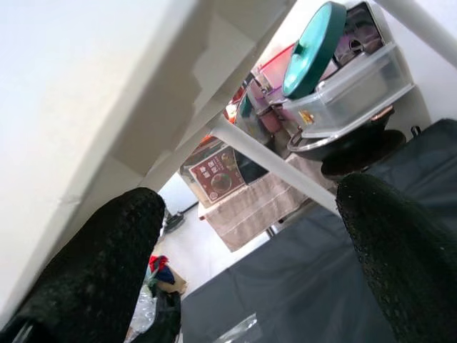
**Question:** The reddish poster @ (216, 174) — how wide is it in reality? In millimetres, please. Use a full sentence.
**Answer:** The reddish poster @ (216, 174) is approximately 178 millimetres in width.

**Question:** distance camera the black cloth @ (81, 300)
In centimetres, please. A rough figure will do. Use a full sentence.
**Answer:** The black cloth @ (81, 300) appears at a camera distance of 6 centimetres.

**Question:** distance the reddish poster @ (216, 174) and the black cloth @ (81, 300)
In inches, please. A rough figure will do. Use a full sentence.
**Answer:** The 3D distance between the reddish poster @ (216, 174) and the black cloth @ (81, 300) comes to 47 inches.

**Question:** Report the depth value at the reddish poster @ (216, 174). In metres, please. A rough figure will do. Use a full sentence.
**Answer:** The z-distance from the camera to the reddish poster @ (216, 174) is 1.24 metres.

